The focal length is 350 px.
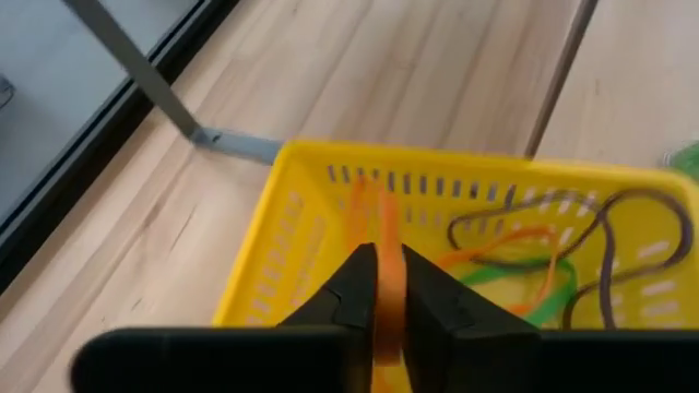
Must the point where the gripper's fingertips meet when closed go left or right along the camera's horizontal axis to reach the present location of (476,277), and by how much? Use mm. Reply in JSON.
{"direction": "right", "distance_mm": 48}

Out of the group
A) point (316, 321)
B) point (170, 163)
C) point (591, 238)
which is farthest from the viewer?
point (170, 163)

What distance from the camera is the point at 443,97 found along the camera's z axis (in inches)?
8.88

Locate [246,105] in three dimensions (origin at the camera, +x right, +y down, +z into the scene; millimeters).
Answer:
(-78, -69, 258)

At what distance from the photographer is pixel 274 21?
0.303m

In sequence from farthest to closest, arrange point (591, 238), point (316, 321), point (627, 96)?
point (627, 96) → point (591, 238) → point (316, 321)

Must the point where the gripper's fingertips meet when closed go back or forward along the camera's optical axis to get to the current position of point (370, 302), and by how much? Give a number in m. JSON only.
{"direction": "back", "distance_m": 0.041}

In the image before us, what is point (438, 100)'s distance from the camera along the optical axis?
22.5cm

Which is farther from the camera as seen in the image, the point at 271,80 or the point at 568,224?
the point at 271,80

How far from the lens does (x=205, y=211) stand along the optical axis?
0.220 metres

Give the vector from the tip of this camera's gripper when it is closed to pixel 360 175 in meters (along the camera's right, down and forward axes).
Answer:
(-0.006, -0.030, 0.048)

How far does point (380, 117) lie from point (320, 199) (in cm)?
8.3

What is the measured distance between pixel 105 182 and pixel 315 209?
0.175m

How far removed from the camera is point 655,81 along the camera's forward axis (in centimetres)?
20.1

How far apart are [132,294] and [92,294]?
0.027m

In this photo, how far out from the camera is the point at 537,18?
24.4 centimetres

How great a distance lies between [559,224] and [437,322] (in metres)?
0.110

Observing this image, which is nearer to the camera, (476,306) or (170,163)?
(476,306)

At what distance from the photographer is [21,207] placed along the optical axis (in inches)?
9.08

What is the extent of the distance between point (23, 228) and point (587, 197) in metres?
0.314

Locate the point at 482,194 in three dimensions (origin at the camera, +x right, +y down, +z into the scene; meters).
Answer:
(0.054, -0.002, 0.146)

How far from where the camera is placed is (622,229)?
13.2cm

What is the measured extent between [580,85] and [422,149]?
102 mm

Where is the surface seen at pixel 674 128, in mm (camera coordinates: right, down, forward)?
(170, -38, 185)

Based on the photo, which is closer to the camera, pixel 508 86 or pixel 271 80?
pixel 508 86

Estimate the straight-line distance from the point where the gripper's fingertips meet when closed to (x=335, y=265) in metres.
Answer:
0.073

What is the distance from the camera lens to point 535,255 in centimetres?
16.4
